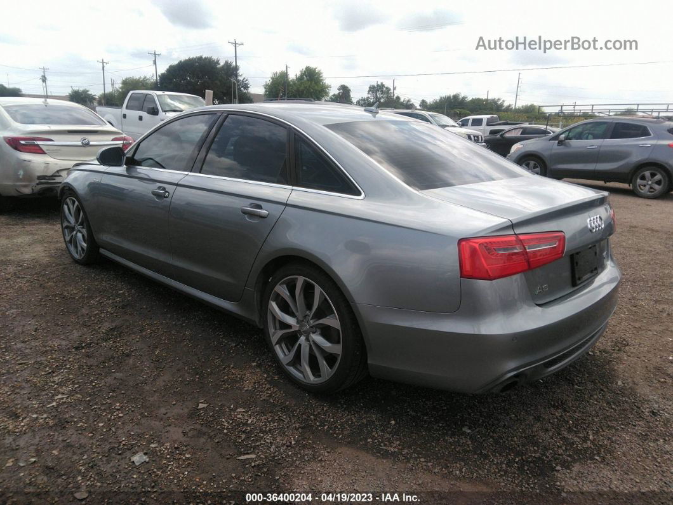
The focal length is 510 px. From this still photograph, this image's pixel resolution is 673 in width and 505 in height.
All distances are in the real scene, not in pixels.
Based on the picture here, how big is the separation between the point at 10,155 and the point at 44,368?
476 centimetres

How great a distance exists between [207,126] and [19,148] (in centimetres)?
444

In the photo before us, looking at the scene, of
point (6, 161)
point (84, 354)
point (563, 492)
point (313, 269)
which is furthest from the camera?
point (6, 161)

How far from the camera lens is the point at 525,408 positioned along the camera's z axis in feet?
8.93

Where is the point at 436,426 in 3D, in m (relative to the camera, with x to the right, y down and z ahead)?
(0.51, 0.88, 2.57)

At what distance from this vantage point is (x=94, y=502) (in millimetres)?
2033

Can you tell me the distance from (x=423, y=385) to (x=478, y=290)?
546 mm

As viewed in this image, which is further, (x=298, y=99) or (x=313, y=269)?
(x=298, y=99)

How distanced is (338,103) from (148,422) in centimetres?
264

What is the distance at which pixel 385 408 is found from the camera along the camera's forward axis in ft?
8.89

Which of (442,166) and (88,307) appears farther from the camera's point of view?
(88,307)

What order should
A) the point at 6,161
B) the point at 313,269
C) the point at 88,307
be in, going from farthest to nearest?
the point at 6,161 > the point at 88,307 > the point at 313,269

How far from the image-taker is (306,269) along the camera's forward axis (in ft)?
8.68

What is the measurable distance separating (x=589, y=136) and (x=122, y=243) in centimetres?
1013

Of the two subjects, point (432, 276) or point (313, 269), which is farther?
point (313, 269)

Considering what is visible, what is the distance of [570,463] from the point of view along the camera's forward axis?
90.0 inches

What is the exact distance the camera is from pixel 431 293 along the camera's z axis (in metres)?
2.20

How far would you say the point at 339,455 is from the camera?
2.33 metres

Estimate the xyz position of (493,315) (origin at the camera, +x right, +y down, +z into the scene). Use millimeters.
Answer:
(656, 263, 2131)

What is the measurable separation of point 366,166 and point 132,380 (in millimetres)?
1806

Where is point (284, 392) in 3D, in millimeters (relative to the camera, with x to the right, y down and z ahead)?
(-293, 781, 2844)

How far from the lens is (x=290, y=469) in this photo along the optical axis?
2.24m

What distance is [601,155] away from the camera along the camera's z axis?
34.7 ft
